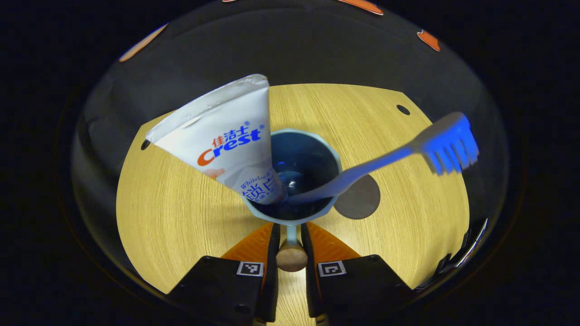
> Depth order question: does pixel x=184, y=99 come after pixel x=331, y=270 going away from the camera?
Yes
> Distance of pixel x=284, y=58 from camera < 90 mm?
No
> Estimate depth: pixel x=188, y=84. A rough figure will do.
212 mm
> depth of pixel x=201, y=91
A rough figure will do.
250 mm
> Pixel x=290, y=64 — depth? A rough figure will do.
238 mm
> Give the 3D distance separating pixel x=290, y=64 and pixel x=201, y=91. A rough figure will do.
215 mm
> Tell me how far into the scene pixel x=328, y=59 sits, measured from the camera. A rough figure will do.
224 mm
